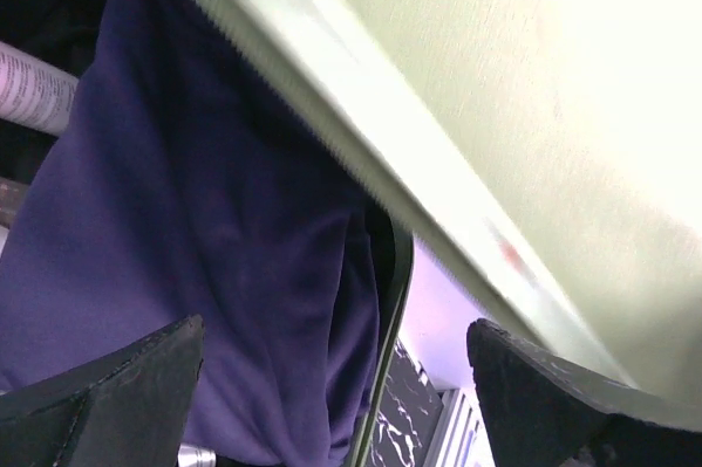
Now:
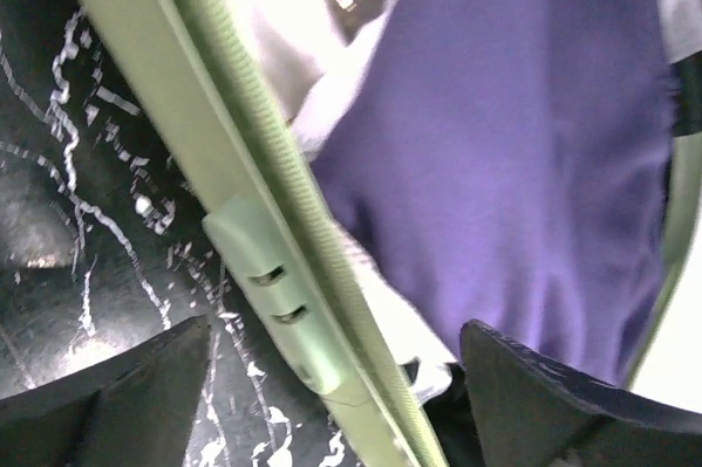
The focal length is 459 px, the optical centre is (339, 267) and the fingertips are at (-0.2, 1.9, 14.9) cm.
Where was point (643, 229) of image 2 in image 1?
[335, 275]
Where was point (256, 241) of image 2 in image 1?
out of view
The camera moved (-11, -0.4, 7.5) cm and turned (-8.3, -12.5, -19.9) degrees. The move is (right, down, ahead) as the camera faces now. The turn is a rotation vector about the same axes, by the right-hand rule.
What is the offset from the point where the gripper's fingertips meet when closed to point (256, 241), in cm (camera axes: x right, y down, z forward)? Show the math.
Same point in image 1: out of view, so can't triangulate
Depth ≈ 13.6 cm
Right of the camera = (x − centre x) × depth / focal length = (256 − 339) × 13.6 / 459 = -2.5 cm
Down from the camera = (y − centre y) × depth / focal length = (241 − 267) × 13.6 / 459 = -0.8 cm
From the fingertips = (right, down, depth) − fingertips = (-2.5, -0.8, 13.6) − (-0.2, 1.9, 14.9) = (-2.3, -2.7, -1.3) cm
Between the fingers? no
